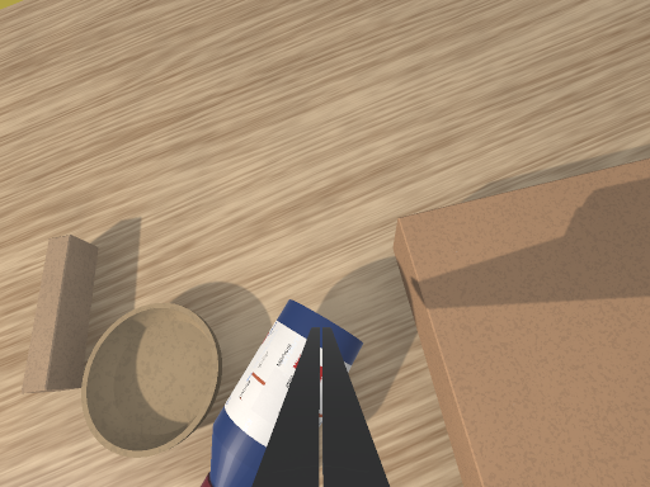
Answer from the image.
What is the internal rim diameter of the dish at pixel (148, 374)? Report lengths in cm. 9 cm
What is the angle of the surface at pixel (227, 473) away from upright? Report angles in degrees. 59°
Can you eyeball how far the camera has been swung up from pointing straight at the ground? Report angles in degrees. 22°
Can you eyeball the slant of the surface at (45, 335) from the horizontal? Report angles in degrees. 0°
